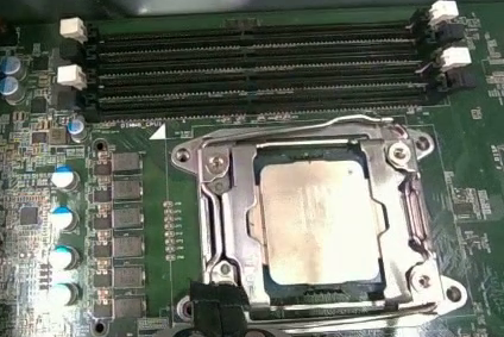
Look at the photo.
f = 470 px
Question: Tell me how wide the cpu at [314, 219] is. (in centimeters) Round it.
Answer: 5

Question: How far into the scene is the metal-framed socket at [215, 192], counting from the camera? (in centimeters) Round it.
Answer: 18

